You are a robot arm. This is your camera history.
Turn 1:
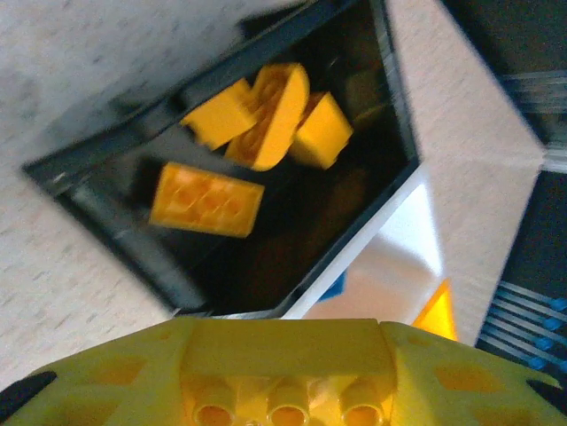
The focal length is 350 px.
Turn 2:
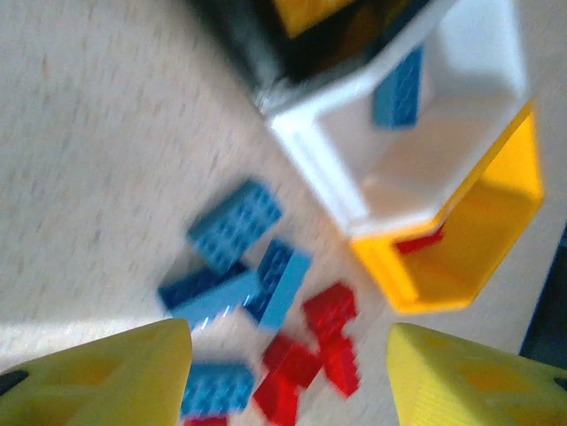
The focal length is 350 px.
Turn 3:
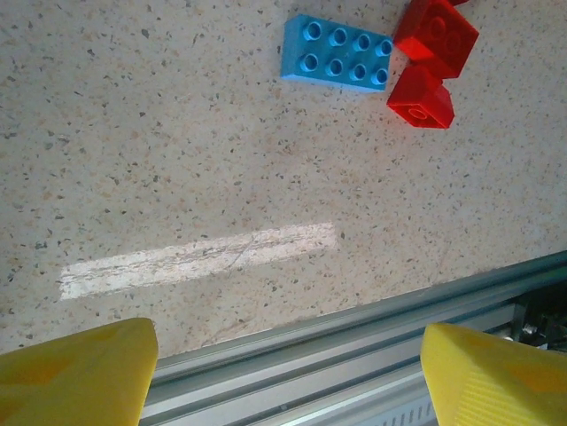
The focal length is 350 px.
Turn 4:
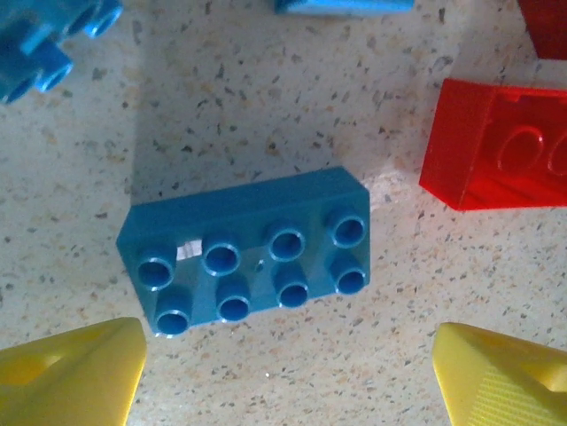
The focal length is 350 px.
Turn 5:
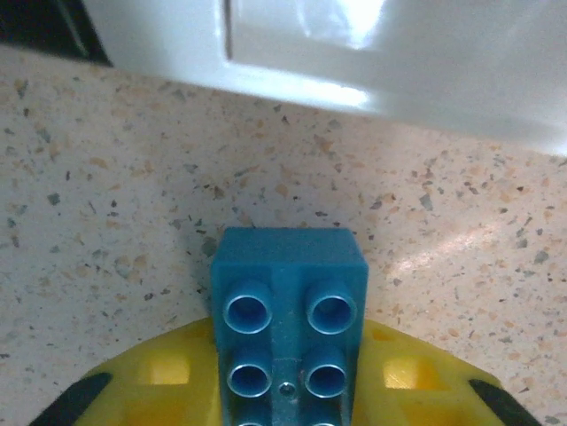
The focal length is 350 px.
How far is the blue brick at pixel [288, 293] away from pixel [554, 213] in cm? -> 6.9 cm
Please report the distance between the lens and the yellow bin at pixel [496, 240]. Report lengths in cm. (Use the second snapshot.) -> 33.0 cm
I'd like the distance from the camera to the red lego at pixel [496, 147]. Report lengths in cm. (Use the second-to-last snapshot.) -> 8.6 cm
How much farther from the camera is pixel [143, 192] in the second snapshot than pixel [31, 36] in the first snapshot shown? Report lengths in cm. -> 6.3 cm
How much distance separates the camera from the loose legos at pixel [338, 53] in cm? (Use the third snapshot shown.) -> 19.5 cm
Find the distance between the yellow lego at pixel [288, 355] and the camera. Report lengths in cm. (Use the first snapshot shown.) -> 7.4 cm
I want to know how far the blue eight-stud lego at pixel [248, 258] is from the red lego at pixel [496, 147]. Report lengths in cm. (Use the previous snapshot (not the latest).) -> 6.9 cm
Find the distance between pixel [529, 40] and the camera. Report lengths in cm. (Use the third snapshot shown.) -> 27.6 cm
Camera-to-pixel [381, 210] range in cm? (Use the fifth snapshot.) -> 8.4 cm
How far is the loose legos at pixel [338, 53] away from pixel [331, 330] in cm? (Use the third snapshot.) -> 20.4 cm
